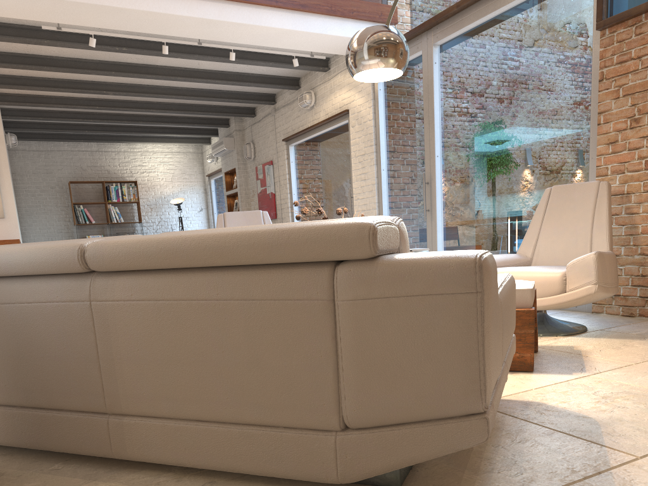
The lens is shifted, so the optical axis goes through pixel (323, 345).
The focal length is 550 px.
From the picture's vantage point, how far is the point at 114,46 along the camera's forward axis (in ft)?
19.8

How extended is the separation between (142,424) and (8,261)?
2.23 ft

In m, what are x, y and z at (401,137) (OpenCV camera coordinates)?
(0.89, -2.38, 6.30)

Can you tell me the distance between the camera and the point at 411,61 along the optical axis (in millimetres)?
5963

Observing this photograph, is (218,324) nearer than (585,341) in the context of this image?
Yes

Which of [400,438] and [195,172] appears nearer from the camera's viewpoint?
[400,438]

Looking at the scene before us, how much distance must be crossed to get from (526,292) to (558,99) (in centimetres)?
265

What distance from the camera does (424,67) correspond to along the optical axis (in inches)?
225

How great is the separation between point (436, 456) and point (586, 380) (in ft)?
4.79

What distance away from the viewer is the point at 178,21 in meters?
5.35

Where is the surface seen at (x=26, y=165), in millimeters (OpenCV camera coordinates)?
(-5959, -3610, 11041)

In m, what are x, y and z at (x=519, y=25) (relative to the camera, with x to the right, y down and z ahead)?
(1.66, -2.72, 4.68)

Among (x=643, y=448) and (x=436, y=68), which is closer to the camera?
(x=643, y=448)

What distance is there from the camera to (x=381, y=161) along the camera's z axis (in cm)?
662

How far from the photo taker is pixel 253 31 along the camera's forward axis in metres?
5.72

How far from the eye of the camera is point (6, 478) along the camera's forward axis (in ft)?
5.86

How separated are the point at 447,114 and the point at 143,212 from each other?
8.45m

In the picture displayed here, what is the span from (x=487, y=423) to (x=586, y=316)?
340 centimetres

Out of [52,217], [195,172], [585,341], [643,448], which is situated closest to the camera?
[643,448]

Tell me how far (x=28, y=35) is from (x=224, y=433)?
238 inches

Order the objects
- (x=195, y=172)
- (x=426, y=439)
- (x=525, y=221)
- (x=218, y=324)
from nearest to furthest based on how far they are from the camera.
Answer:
(x=426, y=439), (x=218, y=324), (x=525, y=221), (x=195, y=172)

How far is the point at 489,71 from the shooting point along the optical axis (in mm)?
5039

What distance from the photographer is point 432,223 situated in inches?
234
